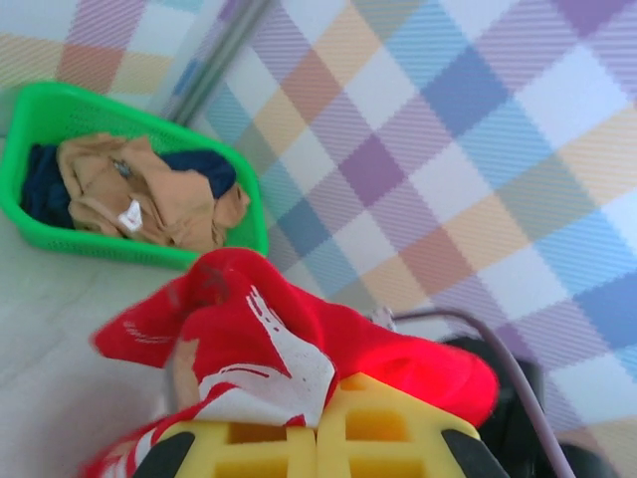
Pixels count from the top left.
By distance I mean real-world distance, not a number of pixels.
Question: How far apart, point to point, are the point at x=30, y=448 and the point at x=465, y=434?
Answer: Roughly 52.0 centimeters

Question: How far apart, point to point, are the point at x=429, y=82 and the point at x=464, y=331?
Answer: Roughly 38.0 centimeters

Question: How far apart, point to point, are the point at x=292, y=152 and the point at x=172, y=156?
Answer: Roughly 20.9 centimeters

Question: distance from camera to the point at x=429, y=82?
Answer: Roughly 54.9 centimeters

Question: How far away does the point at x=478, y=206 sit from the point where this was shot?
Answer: Roughly 55.8 centimeters

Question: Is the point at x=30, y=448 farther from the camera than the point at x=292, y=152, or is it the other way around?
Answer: The point at x=292, y=152

